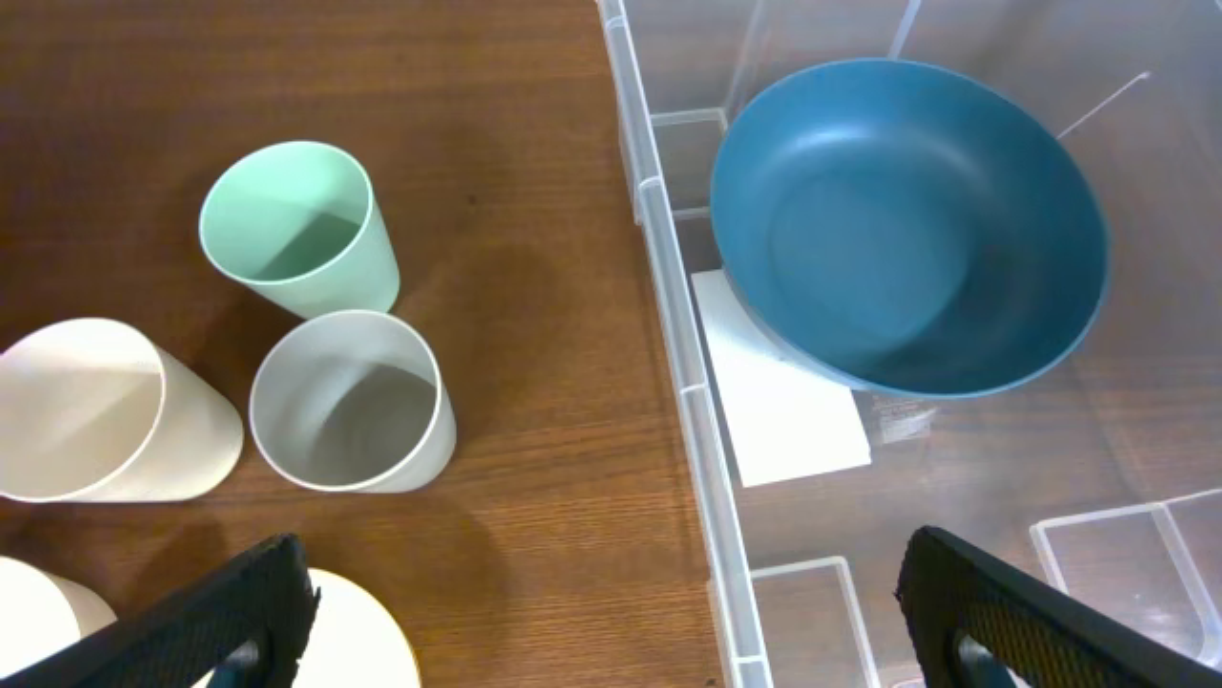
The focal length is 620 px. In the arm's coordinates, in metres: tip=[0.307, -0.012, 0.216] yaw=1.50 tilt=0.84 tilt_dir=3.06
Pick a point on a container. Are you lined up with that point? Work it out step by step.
Container: pixel (1089, 442)
Where the gripper would land if it went straight down: (605, 589)
Gap right in the image ≈ 0.264 m
Gap up in the image ≈ 0.075 m
Image right, in the arm's axes = (cos(yaw), sin(yaw)) = (cos(1.50), sin(1.50)) = (0.071, 0.997)
Image up, in the arm's axes = (-sin(yaw), cos(yaw)) = (-0.997, 0.071)
Move = gap right * image right + gap up * image up = 0.264 * (0.071, 0.997) + 0.075 * (-0.997, 0.071) = (-0.056, 0.269) m
Goal = tip + move = (0.307, -0.012) + (-0.056, 0.269) = (0.251, 0.257) m
Distance to move = sqrt((-0.056)^2 + 0.269^2) = 0.275 m
Lined up (within 0.02 m)? 0.275 >= 0.02, so no
